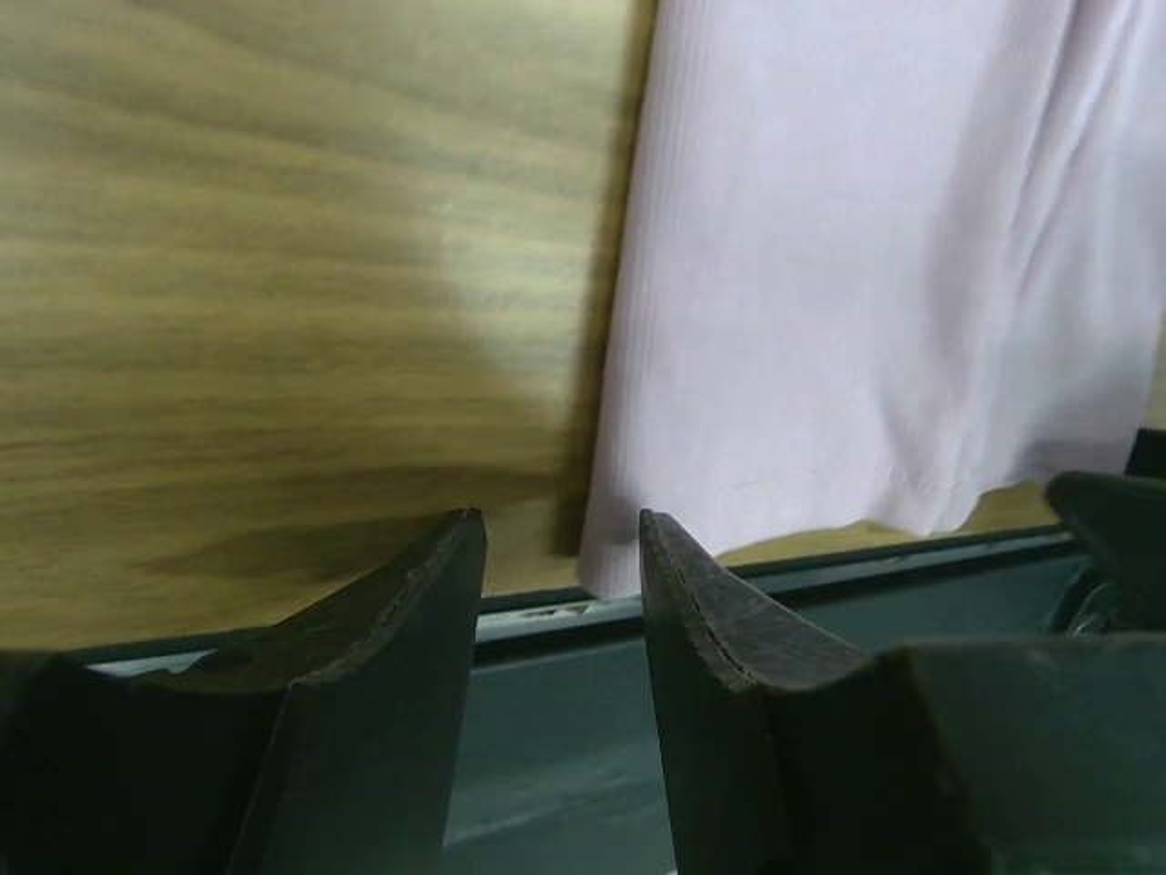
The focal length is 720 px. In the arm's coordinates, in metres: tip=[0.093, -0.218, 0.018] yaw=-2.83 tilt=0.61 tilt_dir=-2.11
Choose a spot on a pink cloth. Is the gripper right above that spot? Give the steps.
Pink cloth: pixel (893, 272)
Where the gripper would land: (536, 498)
Offset right in the image ≈ 0.094 m
Offset up in the image ≈ 0.040 m
Image right, in the arm's axes = (cos(yaw), sin(yaw)) = (cos(-2.83), sin(-2.83)) = (-0.952, -0.307)
Image up, in the arm's axes = (-sin(yaw), cos(yaw)) = (0.307, -0.952)
Move = offset right × image right + offset up × image up = 0.094 × (-0.952, -0.307) + 0.040 × (0.307, -0.952) = (-0.077, -0.067) m
Target = tip + move = (0.093, -0.218) + (-0.077, -0.067) = (0.016, -0.285) m
Distance to move = √((-0.077)² + (-0.067)²) = 0.102 m
Lined up (within 0.02 m)? 0.102 ≥ 0.02, so no
